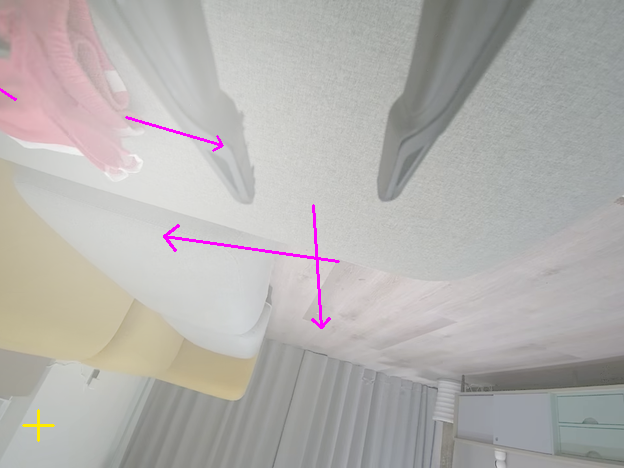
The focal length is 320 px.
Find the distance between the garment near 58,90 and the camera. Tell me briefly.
Its depth is about 22 cm.
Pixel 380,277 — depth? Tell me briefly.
That's 143 cm.
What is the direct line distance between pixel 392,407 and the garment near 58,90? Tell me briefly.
Around 419 cm.
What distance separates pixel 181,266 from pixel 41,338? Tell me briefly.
71 cm or so.
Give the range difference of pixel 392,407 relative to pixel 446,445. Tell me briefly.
About 71 cm.
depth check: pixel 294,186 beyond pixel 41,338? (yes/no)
No.
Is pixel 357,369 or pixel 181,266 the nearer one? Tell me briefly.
I'd say pixel 181,266.
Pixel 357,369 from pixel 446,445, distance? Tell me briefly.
Close to 116 cm.
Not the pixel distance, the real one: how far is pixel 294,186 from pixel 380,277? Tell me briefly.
I'd say 117 cm.
